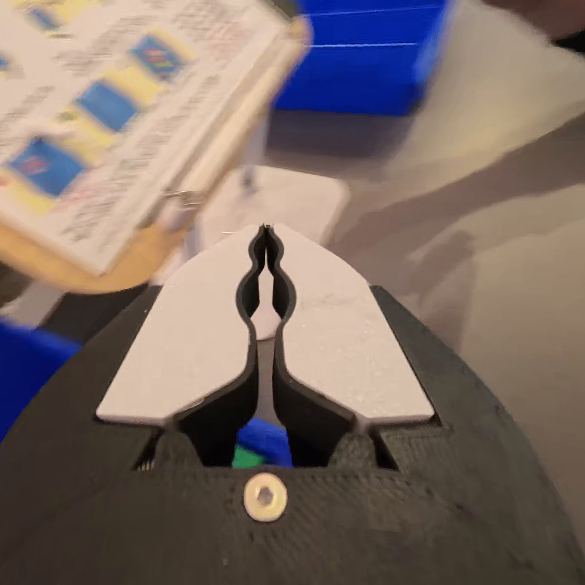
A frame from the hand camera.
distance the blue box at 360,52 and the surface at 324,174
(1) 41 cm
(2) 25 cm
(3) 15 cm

(3)

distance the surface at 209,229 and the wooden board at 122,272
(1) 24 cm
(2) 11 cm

(1)

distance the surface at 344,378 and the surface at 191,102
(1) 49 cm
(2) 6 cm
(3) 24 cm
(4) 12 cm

(3)

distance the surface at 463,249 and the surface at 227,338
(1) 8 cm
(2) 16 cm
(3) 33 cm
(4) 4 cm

(3)

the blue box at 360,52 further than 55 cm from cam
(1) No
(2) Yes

(1)

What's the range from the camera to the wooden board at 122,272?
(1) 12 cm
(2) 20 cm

(2)

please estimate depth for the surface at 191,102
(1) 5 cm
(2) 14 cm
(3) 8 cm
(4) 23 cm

(4)

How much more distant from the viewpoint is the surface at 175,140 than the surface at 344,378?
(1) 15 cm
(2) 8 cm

(1)

